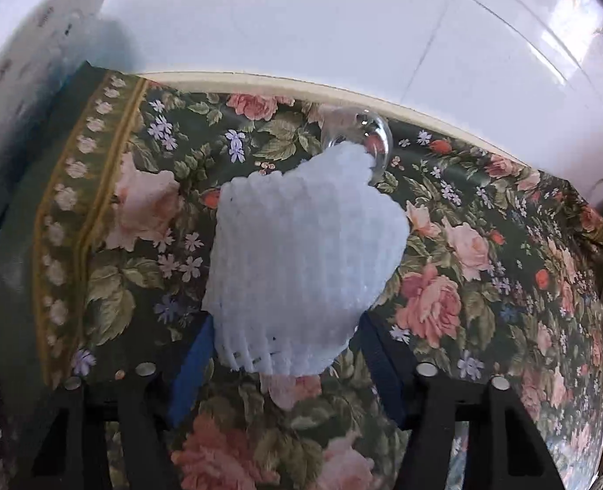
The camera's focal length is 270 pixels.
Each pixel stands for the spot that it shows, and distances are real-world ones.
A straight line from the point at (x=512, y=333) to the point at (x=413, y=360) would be 15 centimetres long.
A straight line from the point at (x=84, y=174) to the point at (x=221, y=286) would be 8 centimetres long.
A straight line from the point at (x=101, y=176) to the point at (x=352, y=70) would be 16 centimetres long.
